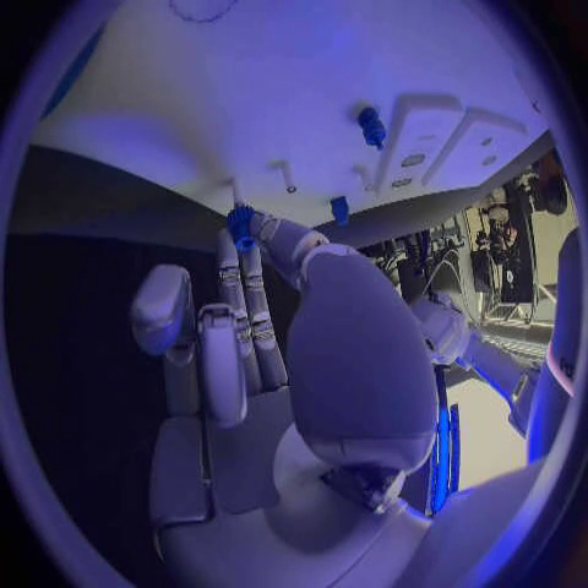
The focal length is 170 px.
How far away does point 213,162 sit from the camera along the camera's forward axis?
3.53 inches

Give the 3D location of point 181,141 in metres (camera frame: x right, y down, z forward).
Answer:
(-0.059, -0.067, 0.065)

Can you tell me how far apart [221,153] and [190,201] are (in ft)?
0.19

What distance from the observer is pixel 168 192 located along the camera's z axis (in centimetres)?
10.0

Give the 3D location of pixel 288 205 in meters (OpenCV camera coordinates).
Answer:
(0.000, -0.079, 0.177)

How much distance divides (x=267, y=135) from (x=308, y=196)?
0.09m

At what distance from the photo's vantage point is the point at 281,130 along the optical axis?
8.2 cm

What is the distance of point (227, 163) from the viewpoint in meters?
0.10

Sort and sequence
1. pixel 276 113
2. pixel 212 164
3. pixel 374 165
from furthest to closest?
pixel 374 165 > pixel 212 164 > pixel 276 113

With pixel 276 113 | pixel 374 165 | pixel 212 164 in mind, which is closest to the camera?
pixel 276 113

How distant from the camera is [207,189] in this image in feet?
0.37

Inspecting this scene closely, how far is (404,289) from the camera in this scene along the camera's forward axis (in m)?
1.19

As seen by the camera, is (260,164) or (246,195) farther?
(246,195)

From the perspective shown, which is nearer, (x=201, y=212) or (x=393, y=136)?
(x=393, y=136)

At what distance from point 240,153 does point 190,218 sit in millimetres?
88

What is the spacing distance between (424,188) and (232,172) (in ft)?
0.79

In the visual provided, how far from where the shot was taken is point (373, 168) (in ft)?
0.44

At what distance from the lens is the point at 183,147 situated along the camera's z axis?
2.73 inches

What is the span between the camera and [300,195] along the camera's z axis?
16.2cm

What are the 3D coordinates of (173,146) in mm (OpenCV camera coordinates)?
(-64, -65, 65)

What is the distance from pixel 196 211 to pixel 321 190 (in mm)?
127

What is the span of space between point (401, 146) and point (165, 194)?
0.19 metres

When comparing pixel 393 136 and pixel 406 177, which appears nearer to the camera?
pixel 393 136
